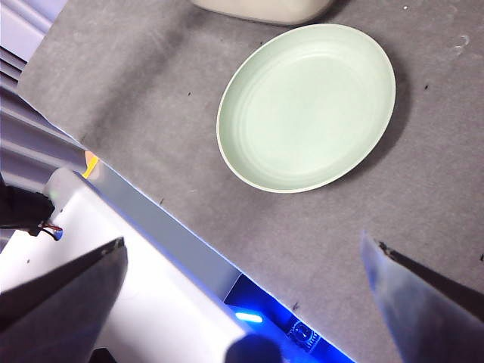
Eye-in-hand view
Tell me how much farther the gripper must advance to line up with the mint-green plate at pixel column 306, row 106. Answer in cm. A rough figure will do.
The forward offset of the mint-green plate at pixel column 306, row 106 from the gripper's fingertips along the approach axis is 28cm.

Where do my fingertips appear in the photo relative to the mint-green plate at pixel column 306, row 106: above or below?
The fingertips appear below the mint-green plate at pixel column 306, row 106 in the photo.

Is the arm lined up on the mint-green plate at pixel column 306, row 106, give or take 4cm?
no

